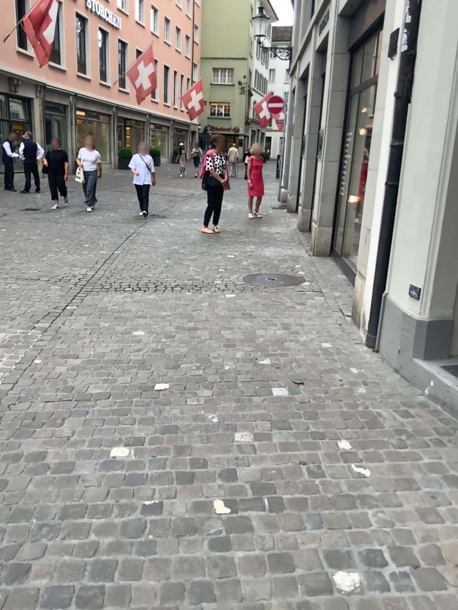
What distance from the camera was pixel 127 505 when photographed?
2118 mm

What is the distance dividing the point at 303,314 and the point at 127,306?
62.9 inches

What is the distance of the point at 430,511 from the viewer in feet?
6.88

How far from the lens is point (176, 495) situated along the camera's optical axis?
218cm

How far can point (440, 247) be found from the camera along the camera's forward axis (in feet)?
9.85

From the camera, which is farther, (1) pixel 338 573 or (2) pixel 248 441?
(2) pixel 248 441

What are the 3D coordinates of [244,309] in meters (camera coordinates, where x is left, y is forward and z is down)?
(-0.14, 4.81, 0.04)

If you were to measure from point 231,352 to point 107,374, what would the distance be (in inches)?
36.0

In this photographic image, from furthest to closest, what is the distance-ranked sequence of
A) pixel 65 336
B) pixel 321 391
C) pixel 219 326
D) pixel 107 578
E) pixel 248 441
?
pixel 219 326 → pixel 65 336 → pixel 321 391 → pixel 248 441 → pixel 107 578

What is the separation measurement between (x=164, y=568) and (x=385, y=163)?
292 centimetres

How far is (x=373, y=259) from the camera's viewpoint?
3872 millimetres

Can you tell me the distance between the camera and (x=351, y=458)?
2450mm

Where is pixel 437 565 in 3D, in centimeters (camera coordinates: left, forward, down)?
(-72, 182, 90)

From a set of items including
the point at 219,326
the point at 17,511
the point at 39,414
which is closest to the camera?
the point at 17,511

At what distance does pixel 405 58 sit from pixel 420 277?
1434mm

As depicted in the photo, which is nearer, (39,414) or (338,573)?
(338,573)

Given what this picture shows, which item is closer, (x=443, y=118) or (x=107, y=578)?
(x=107, y=578)

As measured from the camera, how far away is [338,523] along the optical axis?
79.7 inches

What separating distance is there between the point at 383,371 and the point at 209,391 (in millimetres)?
1174

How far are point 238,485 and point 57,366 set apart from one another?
5.71 ft

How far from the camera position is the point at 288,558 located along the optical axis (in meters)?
1.86

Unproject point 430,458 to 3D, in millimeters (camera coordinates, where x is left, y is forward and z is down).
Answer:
(-936, 2455, 715)

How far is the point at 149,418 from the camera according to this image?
282 cm
